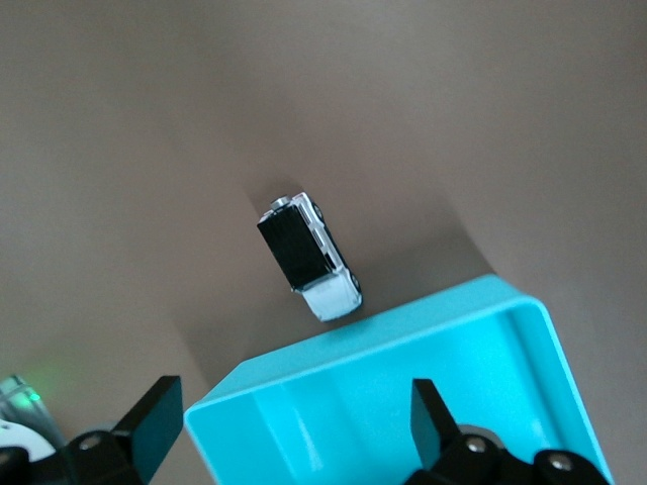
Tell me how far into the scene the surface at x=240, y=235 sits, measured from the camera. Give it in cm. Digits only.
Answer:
39.4
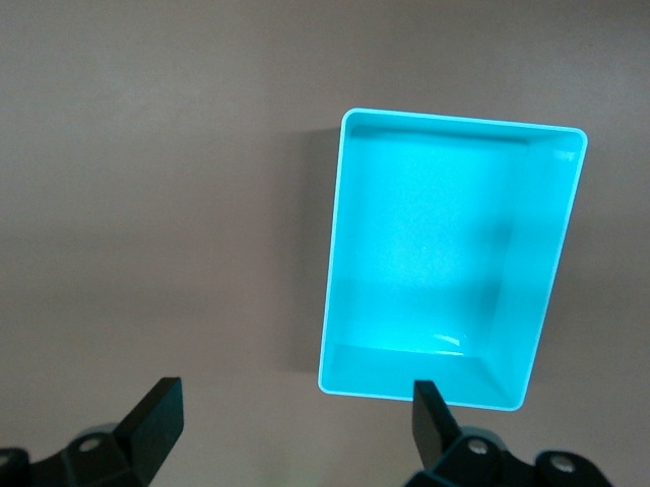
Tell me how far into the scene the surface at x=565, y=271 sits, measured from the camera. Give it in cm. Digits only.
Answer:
46.8
